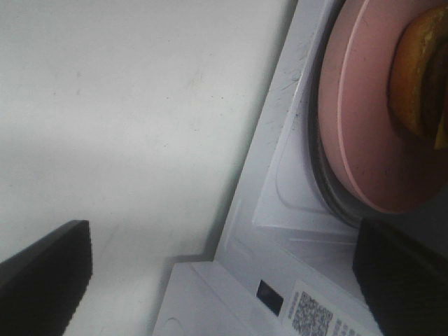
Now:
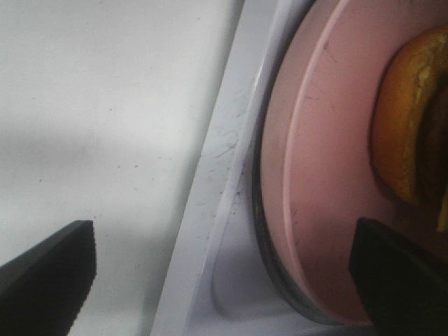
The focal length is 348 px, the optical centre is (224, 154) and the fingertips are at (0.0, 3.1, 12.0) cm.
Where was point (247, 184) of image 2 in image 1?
[304, 109]
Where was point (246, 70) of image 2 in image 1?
[307, 27]
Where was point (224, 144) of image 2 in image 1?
[289, 79]
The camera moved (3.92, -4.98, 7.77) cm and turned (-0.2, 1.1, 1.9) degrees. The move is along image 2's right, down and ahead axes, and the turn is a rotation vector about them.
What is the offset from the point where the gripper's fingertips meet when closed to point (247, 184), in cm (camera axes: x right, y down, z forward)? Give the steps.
In image 1: (304, 109)
Lens distortion: small
With the camera's turn undone = (304, 109) rotated by (0.2, -1.1, -1.9) degrees = (295, 105)
Disparity in y = 105 - 184 = -79 px
Pixels from centre = 105 - 154 = -49 px
Depth = (focal length * move down - pixels from centre * move ahead) / disparity = (348 * (-4.98) - (-49) * 7.77) / (-79) = (-1733.04 - (-380.73)) / (-79) = -1352.31 / (-79) = 17.1 cm
Right of the camera = (x - centre x) * depth / focal length = (247 - 224) * 17.1 / 348 = 1.1 cm
Down from the camera = (y - centre y) * depth / focal length = (184 - 154) * 17.1 / 348 = 1.5 cm
Offset = (right, down, depth) - fingertips = (1.1, 1.5, 17.1) - (0.0, 3.1, 12.0) = (1.1, -1.6, 5.1) cm
If I closed now, would that point be between the fingertips? no
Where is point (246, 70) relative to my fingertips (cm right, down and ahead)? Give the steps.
In image 1: (307, 27)
Lens distortion: small
With the camera's turn undone = (307, 27) rotated by (0.2, -1.1, -1.9) degrees = (296, 24)
Disparity in x = 296 - 246 = 50 px
Pixels from centre = 296 - 224 = 72 px
Depth = (focal length * move right - pixels from centre * move ahead) / disparity = (348 * 3.92 - 72 * 7.77) / 50 = (1364.16 - 559.44) / 50 = 804.72 / 50 = 16.1 cm
Right of the camera = (x - centre x) * depth / focal length = (246 - 224) * 16.1 / 348 = 1.0 cm
Down from the camera = (y - centre y) * depth / focal length = (70 - 154) * 16.1 / 348 = -3.9 cm
Offset = (right, down, depth) - fingertips = (1.0, -3.9, 16.1) - (0.0, 3.1, 12.0) = (1.0, -7.0, 4.1) cm
If I closed now, would that point be between the fingertips? no
